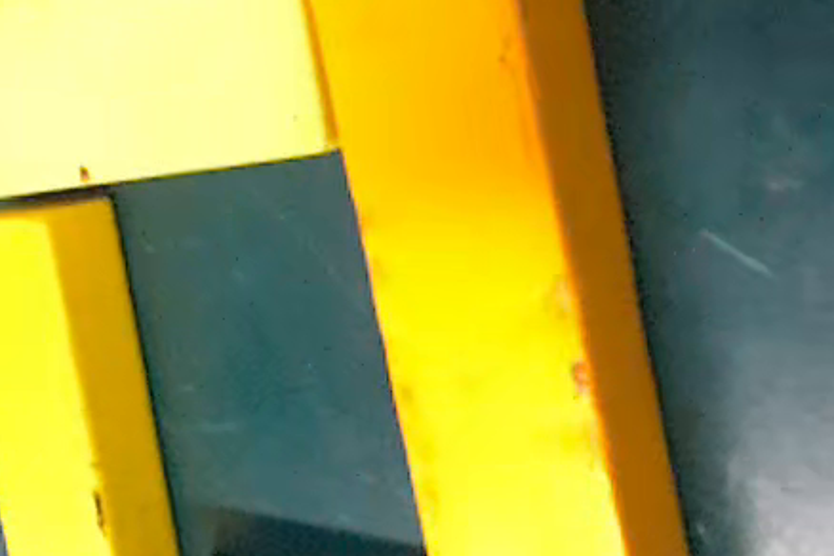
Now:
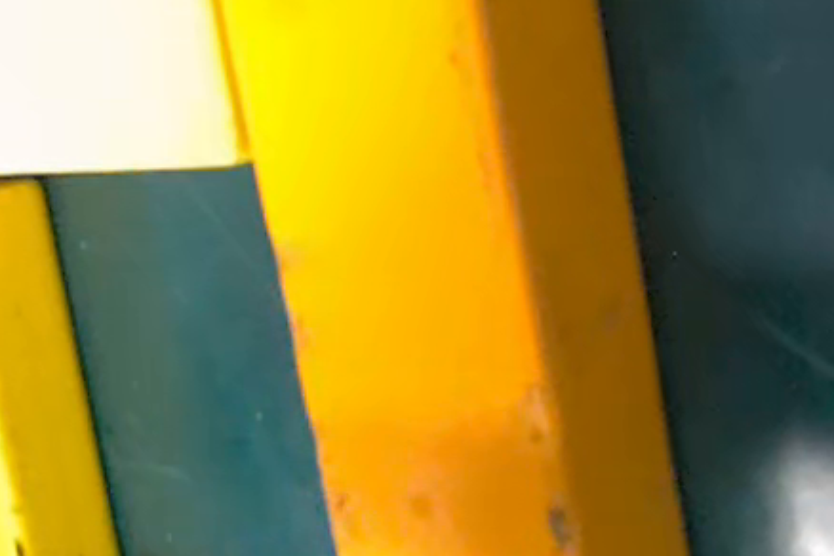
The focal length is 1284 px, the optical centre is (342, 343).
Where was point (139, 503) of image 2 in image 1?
[192, 460]
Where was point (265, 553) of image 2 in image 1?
[310, 480]
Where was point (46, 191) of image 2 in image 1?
[115, 205]
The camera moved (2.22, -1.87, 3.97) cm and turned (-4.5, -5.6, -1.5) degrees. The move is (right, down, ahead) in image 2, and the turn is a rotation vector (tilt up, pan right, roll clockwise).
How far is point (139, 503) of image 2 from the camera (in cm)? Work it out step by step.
Match in image 1: (192, 460)
Lens distortion: small, but non-square pixels can throw off triangulation
Depth ≈ 16.6 cm
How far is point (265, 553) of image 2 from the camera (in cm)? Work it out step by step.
Match in image 1: (310, 480)
Lens distortion: small, but non-square pixels can throw off triangulation
Depth ≈ 14.8 cm
